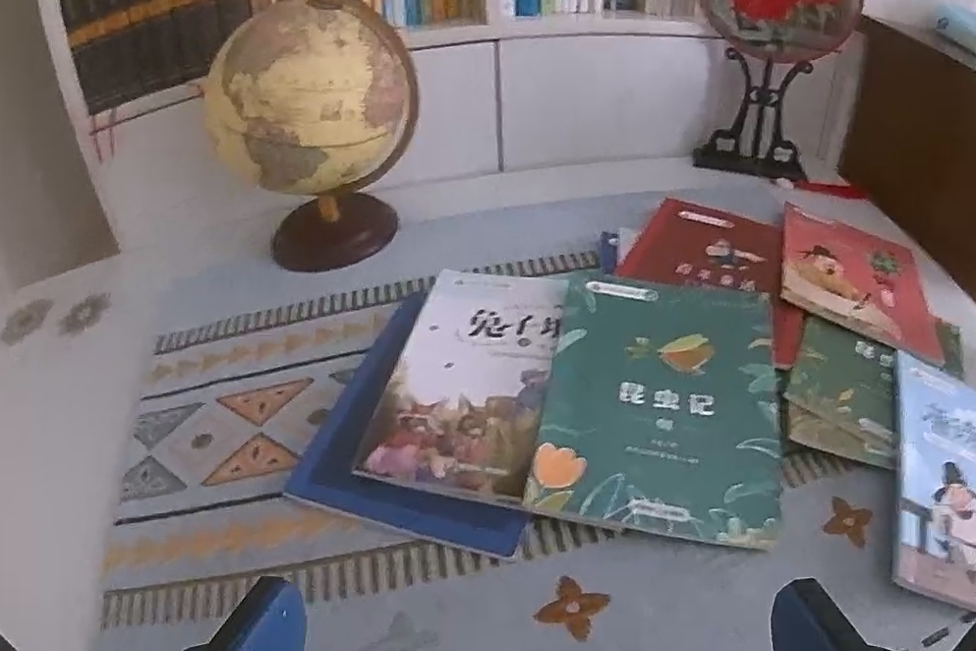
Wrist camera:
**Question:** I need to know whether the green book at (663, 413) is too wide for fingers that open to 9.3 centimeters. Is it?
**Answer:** yes

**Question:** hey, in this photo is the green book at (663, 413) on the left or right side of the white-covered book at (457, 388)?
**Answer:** right

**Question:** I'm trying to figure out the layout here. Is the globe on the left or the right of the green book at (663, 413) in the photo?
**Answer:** left

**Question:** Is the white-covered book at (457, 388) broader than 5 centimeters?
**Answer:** yes

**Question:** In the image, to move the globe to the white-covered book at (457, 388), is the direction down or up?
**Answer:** down

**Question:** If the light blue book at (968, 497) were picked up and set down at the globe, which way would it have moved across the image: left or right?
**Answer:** left

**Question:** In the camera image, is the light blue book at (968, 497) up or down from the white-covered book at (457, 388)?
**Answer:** down

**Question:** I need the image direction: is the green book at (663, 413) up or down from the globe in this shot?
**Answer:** down

